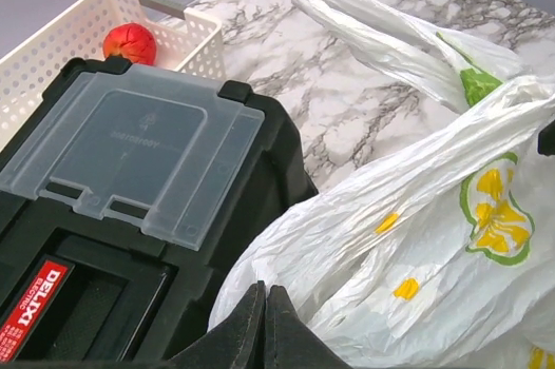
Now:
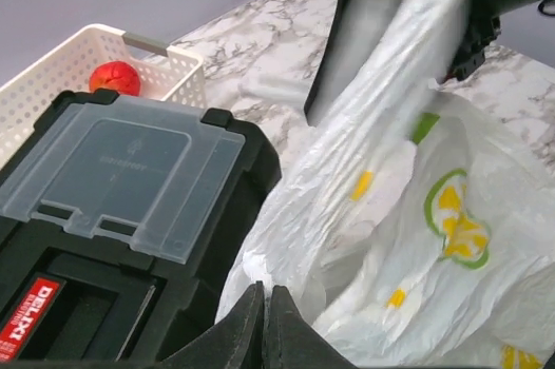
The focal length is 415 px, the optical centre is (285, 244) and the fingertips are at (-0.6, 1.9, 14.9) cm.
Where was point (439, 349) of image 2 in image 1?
[456, 349]
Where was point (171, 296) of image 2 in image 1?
[183, 285]
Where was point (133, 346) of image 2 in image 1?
[143, 336]
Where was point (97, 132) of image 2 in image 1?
[108, 104]
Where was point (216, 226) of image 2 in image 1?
[232, 211]
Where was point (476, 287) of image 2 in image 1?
[508, 286]
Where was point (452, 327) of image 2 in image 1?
[473, 327]
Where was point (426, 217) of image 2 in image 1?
[460, 199]
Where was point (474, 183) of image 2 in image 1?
[524, 171]
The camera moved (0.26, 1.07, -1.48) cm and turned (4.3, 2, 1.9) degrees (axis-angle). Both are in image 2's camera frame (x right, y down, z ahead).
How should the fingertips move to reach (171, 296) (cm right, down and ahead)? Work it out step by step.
Match in image 1: (183, 285)
Lens distortion: small
With the camera's turn undone = (183, 285) rotated by (-4.3, -2, -1.9) degrees = (168, 321)
Shift in y = 321 − 296 = 25 px
Pixels from centre = 321 − 244 = 77 px
Depth = (focal length × move down − pixels from centre × move ahead) / shift = (415 × 1.07 − 77 × (-1.48)) / 25 = (444.05 − (-113.96)) / 25 = 558.01 / 25 = 22.3 cm
Right of the camera = (x − centre x) × depth / focal length = (171 − 285) × 22.3 / 415 = -6.1 cm
Down from the camera = (y − centre y) × depth / focal length = (296 − 244) × 22.3 / 415 = 2.8 cm
Offset = (right, down, depth) − fingertips = (-6.1, 2.8, 22.3) − (-0.6, 1.9, 14.9) = (-5.5, 0.9, 7.4) cm
Between the fingers? no
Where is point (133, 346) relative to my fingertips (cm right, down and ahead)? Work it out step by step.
Match in image 1: (143, 336)
Lens distortion: small
With the camera's turn undone = (143, 336) rotated by (-4.3, -2, -1.9) degrees = (127, 376)
Shift in y = 376 − 346 = 30 px
Pixels from centre = 376 − 244 = 132 px
Depth = (focal length × move down − pixels from centre × move ahead) / shift = (415 × 1.07 − 132 × (-1.48)) / 30 = (444.05 − (-195.36)) / 30 = 639.41 / 30 = 21.3 cm
Right of the camera = (x − centre x) × depth / focal length = (133 − 285) × 21.3 / 415 = -7.8 cm
Down from the camera = (y − centre y) × depth / focal length = (346 − 244) × 21.3 / 415 = 5.2 cm
Offset = (right, down, depth) − fingertips = (-7.8, 5.2, 21.3) − (-0.6, 1.9, 14.9) = (-7.2, 3.3, 6.4) cm
Between the fingers? no
